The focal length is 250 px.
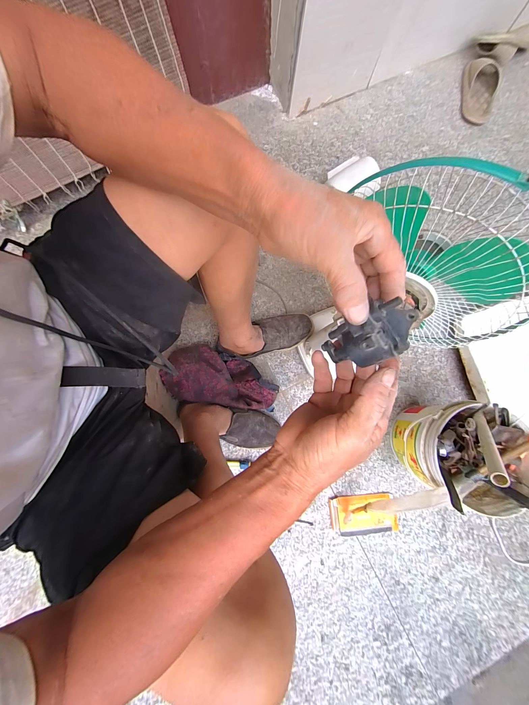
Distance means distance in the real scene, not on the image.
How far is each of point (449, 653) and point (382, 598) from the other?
0.164m

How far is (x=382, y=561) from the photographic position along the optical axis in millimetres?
582

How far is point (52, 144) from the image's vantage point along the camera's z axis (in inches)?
23.67

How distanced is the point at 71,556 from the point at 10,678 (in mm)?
127

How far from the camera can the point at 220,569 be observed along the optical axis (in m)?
0.191

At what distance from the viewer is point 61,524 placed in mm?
281

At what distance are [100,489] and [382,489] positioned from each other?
24.03 inches

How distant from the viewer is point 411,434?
0.536m

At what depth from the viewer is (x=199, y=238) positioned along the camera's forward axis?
0.966 ft

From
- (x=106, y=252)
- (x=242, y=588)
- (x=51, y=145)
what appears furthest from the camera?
(x=51, y=145)

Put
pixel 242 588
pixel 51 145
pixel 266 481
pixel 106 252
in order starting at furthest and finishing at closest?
pixel 51 145 > pixel 106 252 > pixel 242 588 > pixel 266 481

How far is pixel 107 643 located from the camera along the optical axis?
0.171m

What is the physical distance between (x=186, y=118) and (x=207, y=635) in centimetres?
41.0

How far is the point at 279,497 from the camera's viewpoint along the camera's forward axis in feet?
0.661

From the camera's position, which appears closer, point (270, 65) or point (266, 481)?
point (266, 481)

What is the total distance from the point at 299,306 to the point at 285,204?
0.541 m

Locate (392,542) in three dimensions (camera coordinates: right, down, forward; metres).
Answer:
(0.307, 0.455, 0.589)

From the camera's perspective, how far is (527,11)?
86.0 centimetres

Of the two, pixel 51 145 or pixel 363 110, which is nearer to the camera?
pixel 51 145

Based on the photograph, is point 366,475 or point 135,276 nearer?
point 135,276

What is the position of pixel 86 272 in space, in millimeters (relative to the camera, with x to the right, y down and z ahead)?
(-218, -98, 300)

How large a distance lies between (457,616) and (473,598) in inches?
2.09

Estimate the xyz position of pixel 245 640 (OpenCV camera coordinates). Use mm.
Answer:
(-16, 245, 209)
